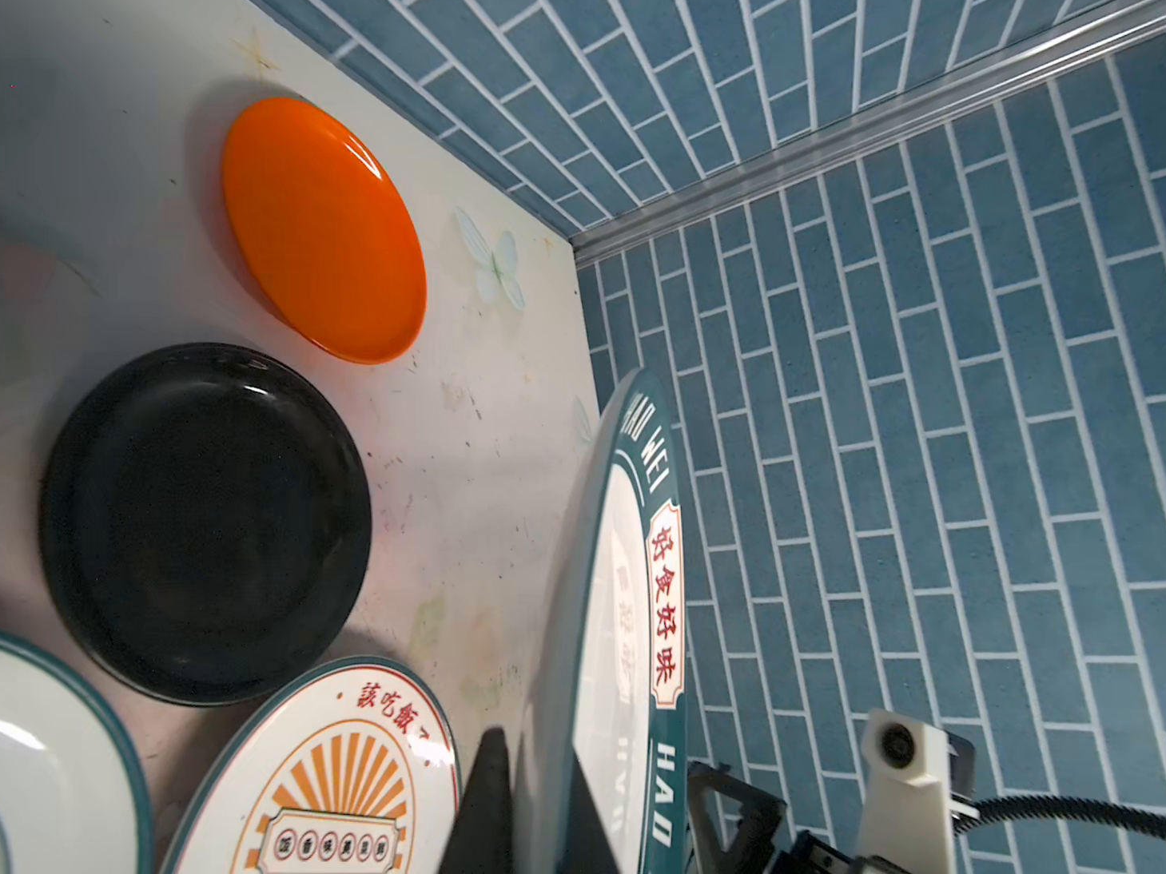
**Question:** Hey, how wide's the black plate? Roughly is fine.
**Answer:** Roughly 0.15 m

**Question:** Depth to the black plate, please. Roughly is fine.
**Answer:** Roughly 0.24 m

